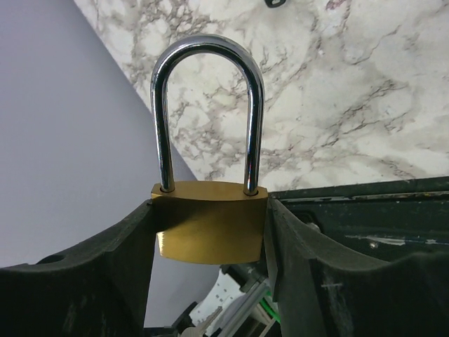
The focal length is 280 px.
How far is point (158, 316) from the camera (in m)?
0.694
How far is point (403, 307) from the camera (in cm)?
4.4
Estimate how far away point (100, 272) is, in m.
0.079
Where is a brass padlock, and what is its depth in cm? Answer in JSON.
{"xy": [214, 219], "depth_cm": 13.6}
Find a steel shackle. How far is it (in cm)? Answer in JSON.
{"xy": [209, 43], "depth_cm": 10.4}
